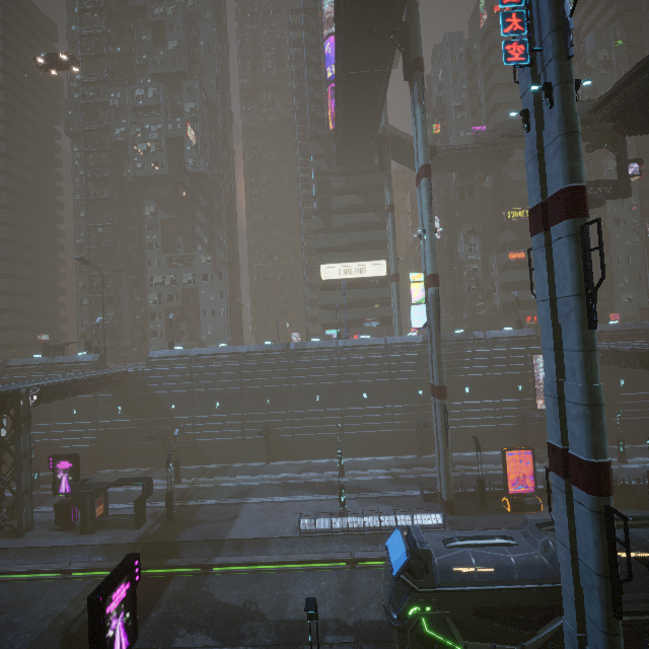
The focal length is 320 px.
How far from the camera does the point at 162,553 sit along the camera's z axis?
24.0 m

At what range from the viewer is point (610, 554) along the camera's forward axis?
10.2 metres

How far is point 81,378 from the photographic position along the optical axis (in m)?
32.5

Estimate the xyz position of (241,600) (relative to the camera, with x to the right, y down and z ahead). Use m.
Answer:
(-5.05, 16.87, 19.81)

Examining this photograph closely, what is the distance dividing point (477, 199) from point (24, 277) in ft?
264

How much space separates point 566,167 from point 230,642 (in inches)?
1036

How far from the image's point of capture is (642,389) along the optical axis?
37875 mm

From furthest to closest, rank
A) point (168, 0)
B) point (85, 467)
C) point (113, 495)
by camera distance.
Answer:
point (168, 0) > point (85, 467) > point (113, 495)

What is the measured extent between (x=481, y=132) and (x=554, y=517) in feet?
146

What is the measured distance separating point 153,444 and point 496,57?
72935mm

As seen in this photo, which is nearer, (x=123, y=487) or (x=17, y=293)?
(x=123, y=487)

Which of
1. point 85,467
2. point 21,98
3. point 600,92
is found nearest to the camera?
point 85,467

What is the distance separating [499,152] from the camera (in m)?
44.1

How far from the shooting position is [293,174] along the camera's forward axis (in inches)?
3140

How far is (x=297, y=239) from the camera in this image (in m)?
78.8

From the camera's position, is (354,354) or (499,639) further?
(354,354)

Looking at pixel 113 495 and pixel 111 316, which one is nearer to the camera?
pixel 113 495

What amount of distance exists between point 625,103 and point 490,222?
30087mm

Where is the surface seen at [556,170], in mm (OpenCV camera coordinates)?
(7950, -5271, 11133)

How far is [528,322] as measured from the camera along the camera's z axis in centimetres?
5019

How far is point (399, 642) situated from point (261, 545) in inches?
487

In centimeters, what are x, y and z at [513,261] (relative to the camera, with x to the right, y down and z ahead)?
(2799, -938, 4803)

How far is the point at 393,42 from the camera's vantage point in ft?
91.7
